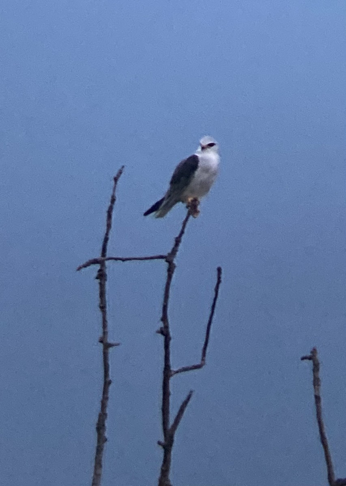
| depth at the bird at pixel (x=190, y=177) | 2.7 m. |
